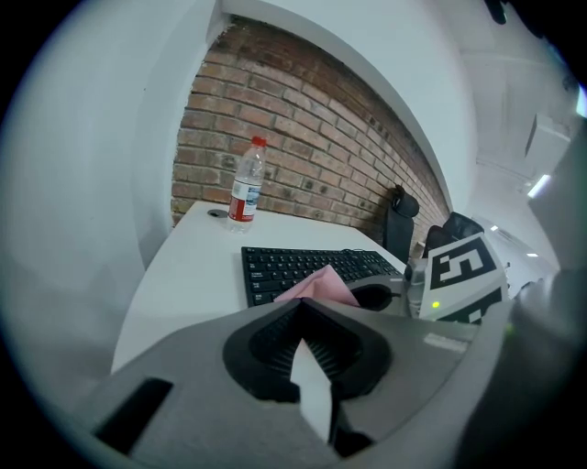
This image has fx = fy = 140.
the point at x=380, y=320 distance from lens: 6.1 centimeters
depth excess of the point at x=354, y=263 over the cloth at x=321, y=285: 16.8 centimeters
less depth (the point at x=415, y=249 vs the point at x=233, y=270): the point at x=233, y=270
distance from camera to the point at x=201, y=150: 35.8 centimeters
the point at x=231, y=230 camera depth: 32.3 centimeters
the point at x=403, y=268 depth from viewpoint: 47.3 centimeters
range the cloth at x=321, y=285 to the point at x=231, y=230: 26.3 centimeters
